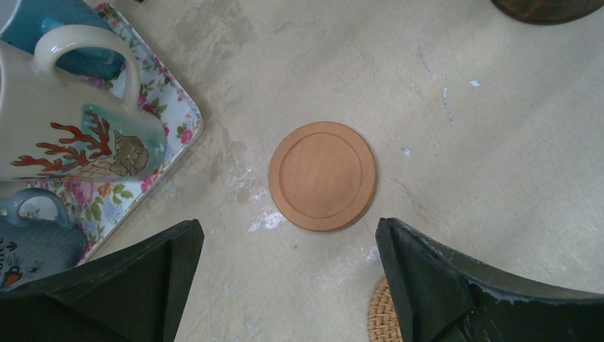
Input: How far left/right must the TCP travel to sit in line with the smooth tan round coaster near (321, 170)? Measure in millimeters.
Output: right by 20 millimeters
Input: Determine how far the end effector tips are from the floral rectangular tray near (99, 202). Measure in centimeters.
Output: about 27.2 centimeters
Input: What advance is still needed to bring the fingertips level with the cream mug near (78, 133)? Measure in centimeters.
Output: about 8.3 centimeters
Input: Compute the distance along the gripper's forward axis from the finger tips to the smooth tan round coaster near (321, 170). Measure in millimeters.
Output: about 90 millimeters
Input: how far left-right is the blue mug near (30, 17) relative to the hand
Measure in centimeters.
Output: left by 21.0 centimeters
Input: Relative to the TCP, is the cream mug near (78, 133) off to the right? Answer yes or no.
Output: no
